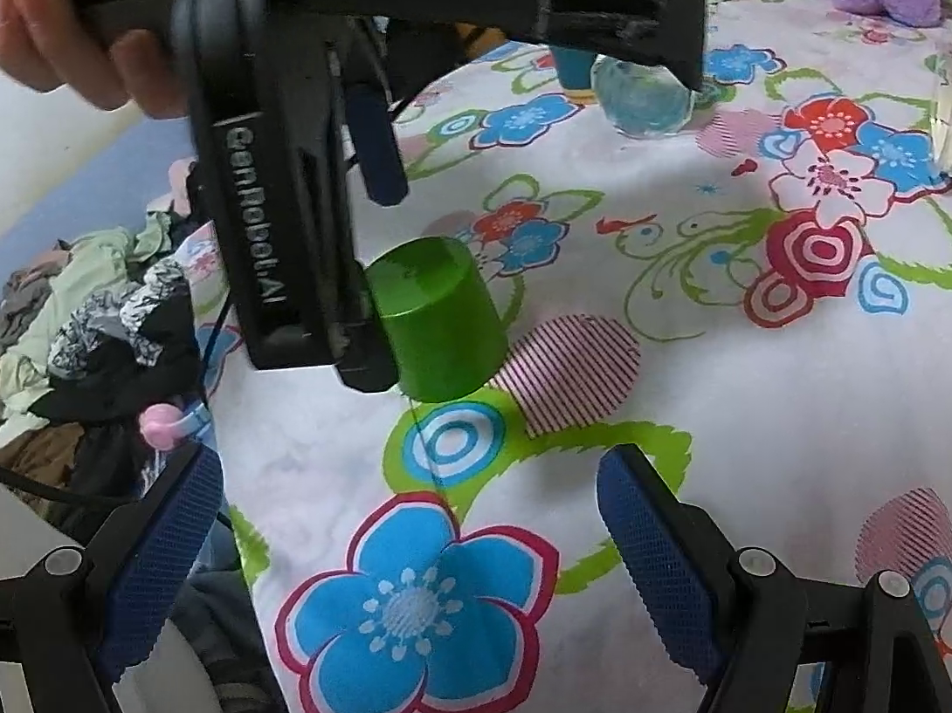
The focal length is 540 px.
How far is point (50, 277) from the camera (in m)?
1.133
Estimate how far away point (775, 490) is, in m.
0.122
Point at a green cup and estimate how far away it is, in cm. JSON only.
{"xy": [444, 326], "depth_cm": 19.1}
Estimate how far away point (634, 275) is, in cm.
21.5
